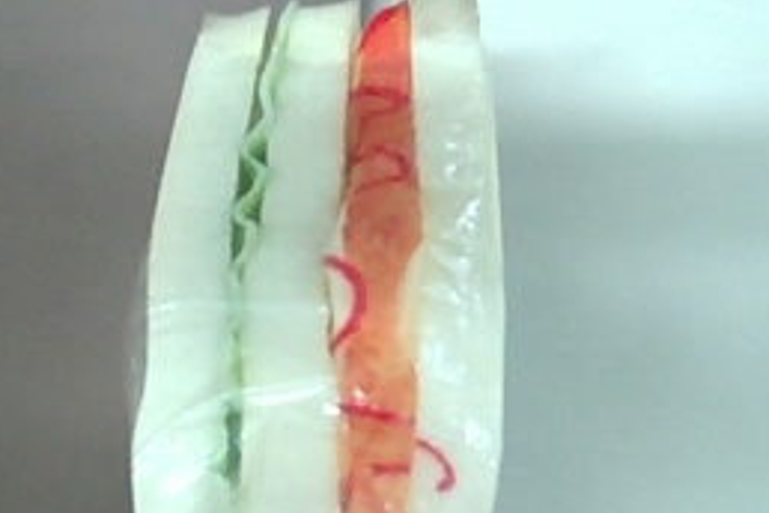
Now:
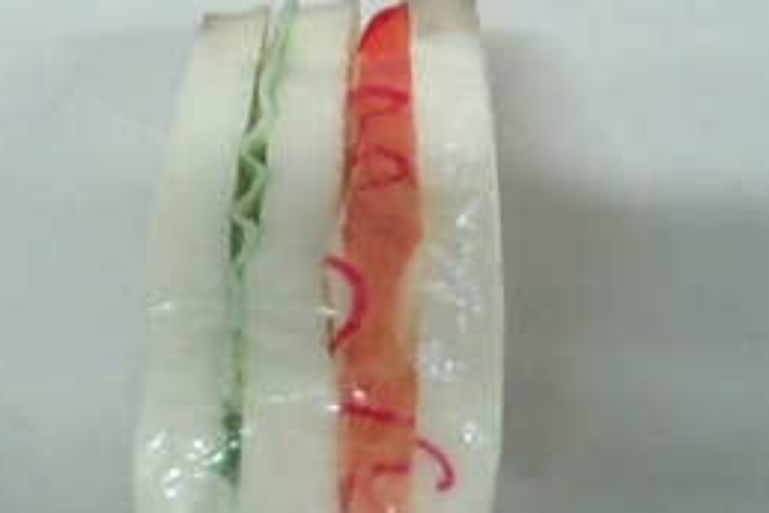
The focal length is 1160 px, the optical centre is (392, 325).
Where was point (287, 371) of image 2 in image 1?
moved
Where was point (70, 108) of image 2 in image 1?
out of view
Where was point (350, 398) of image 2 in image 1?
moved
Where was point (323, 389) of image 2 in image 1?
moved
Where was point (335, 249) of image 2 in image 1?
moved
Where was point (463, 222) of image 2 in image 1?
moved
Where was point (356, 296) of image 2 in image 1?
moved
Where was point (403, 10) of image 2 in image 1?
moved
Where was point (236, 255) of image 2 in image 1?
moved
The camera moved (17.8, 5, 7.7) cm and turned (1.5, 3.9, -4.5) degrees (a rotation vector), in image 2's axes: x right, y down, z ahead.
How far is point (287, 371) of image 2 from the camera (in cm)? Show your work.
In image 1: it moved, so can't triangulate
Depth ≈ 13.4 cm
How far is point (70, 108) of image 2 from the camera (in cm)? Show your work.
In image 1: out of view, so can't triangulate
Depth ≈ 23.5 cm
